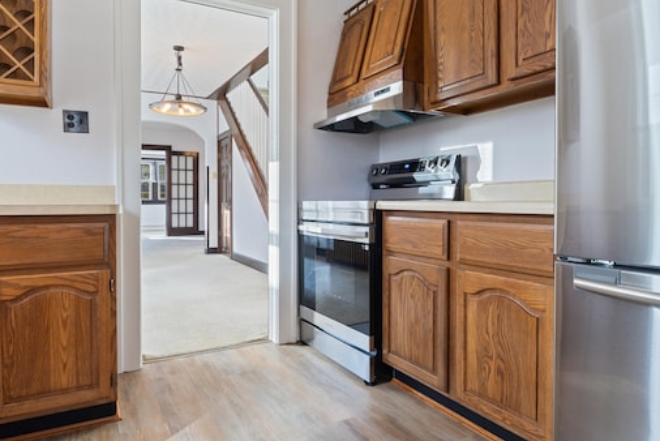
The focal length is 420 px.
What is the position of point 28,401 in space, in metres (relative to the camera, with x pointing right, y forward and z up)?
(-1.10, 1.47, -0.66)

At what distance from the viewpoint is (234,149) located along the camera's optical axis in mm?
6176

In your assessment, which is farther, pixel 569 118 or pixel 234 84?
pixel 234 84

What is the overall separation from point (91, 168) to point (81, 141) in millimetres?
144

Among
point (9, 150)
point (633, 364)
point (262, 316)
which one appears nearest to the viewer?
point (633, 364)

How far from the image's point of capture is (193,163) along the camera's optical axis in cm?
996

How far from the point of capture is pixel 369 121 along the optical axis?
259cm

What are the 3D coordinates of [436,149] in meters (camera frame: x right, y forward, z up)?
(0.62, 2.53, 0.42)

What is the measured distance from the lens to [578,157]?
3.42 ft

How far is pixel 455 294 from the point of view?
5.62 ft

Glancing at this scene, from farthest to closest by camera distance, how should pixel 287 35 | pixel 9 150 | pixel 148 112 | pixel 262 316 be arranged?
pixel 148 112 → pixel 262 316 → pixel 287 35 → pixel 9 150

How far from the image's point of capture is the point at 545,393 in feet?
4.57

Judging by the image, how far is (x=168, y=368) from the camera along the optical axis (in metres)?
2.21

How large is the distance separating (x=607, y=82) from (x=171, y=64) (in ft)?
16.9

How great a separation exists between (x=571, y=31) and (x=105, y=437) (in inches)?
78.0

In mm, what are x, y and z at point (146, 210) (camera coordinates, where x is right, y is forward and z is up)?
(-4887, 10848, 261)

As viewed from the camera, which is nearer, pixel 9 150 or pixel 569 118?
pixel 569 118

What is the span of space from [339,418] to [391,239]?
2.67 feet

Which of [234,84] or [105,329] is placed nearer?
[105,329]

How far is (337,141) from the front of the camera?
9.17 feet

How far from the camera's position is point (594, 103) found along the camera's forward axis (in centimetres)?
101

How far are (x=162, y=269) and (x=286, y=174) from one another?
328 cm

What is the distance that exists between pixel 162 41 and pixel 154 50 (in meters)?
0.34
